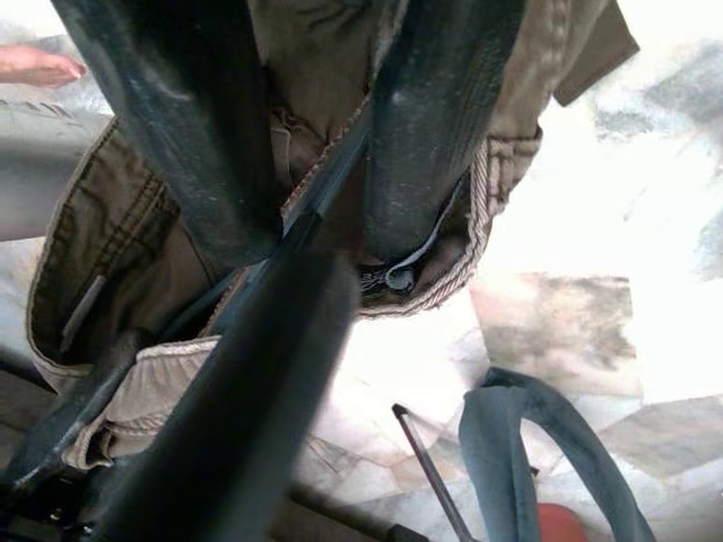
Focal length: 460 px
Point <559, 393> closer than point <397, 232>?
no
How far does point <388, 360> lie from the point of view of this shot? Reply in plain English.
109.1 cm.
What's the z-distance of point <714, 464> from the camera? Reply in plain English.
Approximately 108.6 cm.
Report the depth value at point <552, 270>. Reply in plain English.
It's about 91.9 cm away.
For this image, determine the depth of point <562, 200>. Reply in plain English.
Looks like 85.0 cm.
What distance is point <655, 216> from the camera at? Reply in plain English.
That's 84.3 cm.
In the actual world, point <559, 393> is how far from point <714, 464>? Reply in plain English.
Best guess: 43.2 cm.
